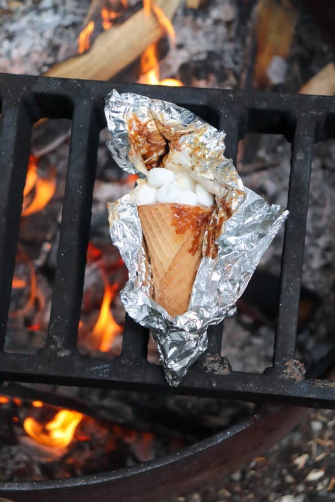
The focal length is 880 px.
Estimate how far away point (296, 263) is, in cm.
66.5
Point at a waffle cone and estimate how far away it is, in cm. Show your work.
Position in the image: (173, 250)
Endpoints: (173, 204), (173, 316)
Apparent span = 316 − 204 = 112 px
Actual span ≈ 8.1 cm
Depth = focal length × actual span / apparent span = 880 × 8.1 / 112 = 63.6 cm
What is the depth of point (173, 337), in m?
0.624
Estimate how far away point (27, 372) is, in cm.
65.8
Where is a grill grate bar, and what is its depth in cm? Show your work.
Position in the image: (294, 240)
Endpoints: (279, 364), (306, 118)
Apparent span = √((306 − 279)² + (364 − 118)²) = 247 px
Actual span ≈ 18.8 cm
Depth = focal length × actual span / apparent span = 880 × 18.8 / 247 = 67.0 cm
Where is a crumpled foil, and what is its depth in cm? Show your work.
Position in the image: (231, 238)
Endpoints: (163, 101), (205, 348)
Apparent span = √((205 − 163)² + (348 − 101)²) = 251 px
Actual span ≈ 18.2 cm
Depth = focal length × actual span / apparent span = 880 × 18.2 / 251 = 63.8 cm
